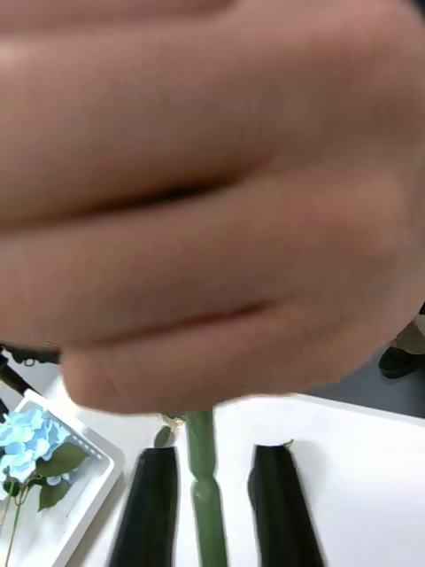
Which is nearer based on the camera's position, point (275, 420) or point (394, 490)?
point (394, 490)

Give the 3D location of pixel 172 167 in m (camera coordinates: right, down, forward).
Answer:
(-0.006, -0.021, 0.062)

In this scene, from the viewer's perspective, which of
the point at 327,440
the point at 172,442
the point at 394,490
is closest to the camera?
the point at 394,490

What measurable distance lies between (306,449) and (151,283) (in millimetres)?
471

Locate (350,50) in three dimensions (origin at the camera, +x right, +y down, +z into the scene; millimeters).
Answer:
(25, -41, 59)

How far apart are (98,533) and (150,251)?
0.637 meters

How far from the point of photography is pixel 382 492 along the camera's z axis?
381mm

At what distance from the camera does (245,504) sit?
17.74 inches

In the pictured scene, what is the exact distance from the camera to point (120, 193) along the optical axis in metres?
0.063

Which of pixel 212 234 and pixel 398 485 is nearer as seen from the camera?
pixel 212 234

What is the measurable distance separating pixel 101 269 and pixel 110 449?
58.8cm

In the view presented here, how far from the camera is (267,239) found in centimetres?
6.2

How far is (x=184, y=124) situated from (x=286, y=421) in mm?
508

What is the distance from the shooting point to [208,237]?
6.2 cm

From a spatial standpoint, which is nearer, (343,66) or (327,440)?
(343,66)

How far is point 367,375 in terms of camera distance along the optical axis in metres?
1.256

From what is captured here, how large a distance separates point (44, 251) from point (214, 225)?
31 mm

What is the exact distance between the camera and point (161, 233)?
0.062m

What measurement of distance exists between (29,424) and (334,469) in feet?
1.574

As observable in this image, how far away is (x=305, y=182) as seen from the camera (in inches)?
2.49

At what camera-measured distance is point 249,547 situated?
1.354 feet

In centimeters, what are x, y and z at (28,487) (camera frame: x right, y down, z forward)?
(-32.4, 36.6, 62.1)

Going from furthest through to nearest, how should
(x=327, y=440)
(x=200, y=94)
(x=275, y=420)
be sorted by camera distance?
1. (x=275, y=420)
2. (x=327, y=440)
3. (x=200, y=94)
